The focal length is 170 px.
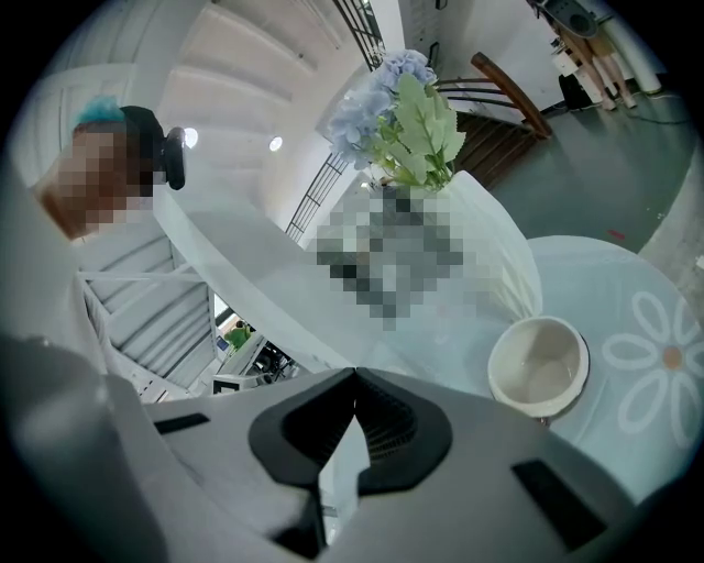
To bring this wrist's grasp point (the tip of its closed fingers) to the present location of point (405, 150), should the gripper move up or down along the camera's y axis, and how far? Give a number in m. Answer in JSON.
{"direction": "up", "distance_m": 0.174}

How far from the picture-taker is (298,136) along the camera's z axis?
3.793 meters

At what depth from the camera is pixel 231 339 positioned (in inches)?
22.92

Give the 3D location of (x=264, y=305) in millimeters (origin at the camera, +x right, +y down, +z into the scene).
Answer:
(-243, 57, 413)

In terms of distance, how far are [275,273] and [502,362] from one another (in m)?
0.500

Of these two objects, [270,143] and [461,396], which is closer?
[461,396]

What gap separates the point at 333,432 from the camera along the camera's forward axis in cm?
7.8

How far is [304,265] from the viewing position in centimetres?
52.3

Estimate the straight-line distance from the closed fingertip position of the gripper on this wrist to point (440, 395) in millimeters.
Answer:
63

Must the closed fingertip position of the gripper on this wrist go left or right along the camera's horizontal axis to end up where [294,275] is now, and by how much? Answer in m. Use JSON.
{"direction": "left", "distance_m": 0.173}

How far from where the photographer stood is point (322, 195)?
5.075 meters

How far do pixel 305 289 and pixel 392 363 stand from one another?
0.308 metres

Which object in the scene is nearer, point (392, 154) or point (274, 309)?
point (392, 154)

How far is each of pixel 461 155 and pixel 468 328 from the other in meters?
2.697

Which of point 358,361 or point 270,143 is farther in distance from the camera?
point 270,143

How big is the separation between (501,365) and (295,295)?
44.9cm

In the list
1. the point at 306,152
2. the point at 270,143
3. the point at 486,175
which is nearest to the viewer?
the point at 486,175

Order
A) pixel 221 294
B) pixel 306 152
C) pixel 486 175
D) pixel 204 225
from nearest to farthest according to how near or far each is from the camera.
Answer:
pixel 204 225 → pixel 221 294 → pixel 486 175 → pixel 306 152

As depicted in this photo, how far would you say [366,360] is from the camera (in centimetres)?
45.6

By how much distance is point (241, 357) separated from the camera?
49.4cm

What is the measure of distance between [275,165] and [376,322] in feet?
18.466

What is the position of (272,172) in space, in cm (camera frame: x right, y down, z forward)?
(-249.2, -338.9, 415.8)

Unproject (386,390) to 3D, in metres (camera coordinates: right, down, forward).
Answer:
(0.016, 0.053, 0.073)

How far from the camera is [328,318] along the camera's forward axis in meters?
0.471

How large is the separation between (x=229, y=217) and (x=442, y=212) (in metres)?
0.577

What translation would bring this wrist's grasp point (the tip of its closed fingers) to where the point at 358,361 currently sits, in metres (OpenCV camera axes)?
(0.016, 0.167, 0.341)

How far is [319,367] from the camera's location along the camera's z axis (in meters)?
0.506
